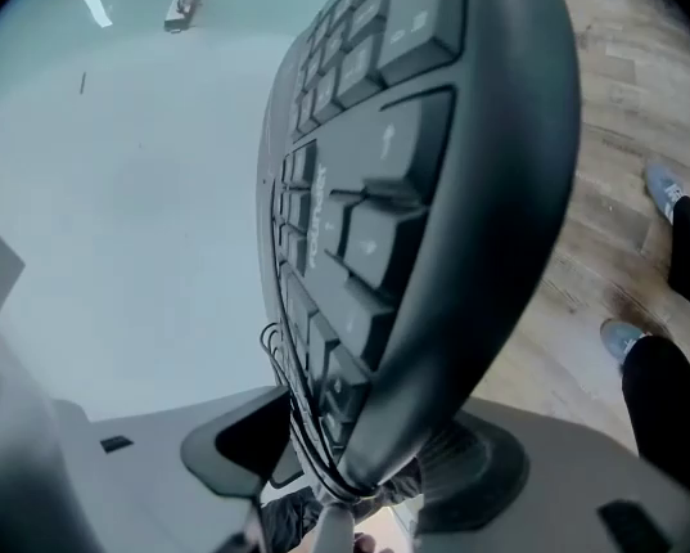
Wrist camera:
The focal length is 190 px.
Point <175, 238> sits 60 cm from the camera.
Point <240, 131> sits 53 cm from the camera.
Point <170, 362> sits 77 cm from the camera.
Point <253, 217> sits 70 cm from the camera.
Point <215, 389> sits 99 cm from the camera.
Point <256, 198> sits 64 cm from the camera.
